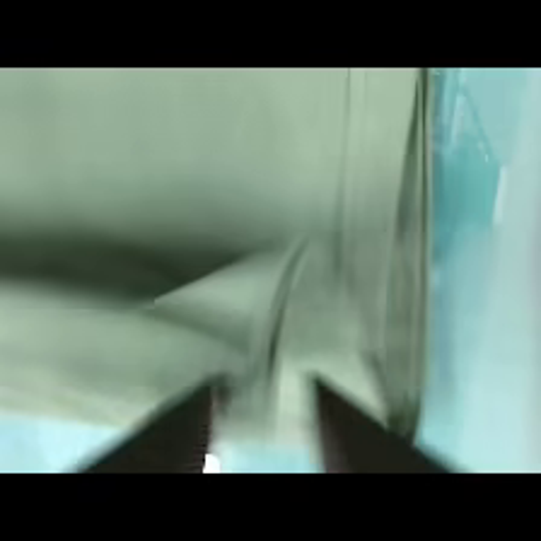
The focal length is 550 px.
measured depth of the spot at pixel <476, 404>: 256 millimeters
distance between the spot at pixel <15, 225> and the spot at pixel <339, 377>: 164 millimeters
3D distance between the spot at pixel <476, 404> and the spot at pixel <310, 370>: 79 millimeters
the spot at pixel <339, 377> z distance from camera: 254 millimeters
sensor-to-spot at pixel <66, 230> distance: 248 millimeters
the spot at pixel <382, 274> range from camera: 227 millimeters
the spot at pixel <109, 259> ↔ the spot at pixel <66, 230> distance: 23 millimeters
